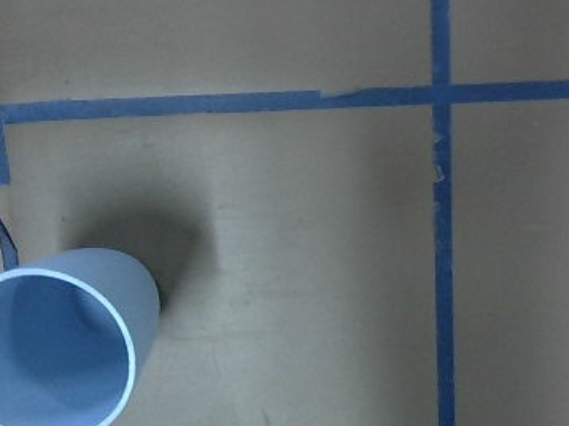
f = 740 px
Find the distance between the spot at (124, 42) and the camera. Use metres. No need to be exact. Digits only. 0.38
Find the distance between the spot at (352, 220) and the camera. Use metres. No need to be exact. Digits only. 0.39
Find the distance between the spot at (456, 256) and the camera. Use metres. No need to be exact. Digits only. 0.39
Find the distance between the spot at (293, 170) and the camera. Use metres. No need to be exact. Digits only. 0.39
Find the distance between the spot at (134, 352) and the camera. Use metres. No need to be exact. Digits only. 0.31
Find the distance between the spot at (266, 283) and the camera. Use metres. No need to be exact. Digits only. 0.40
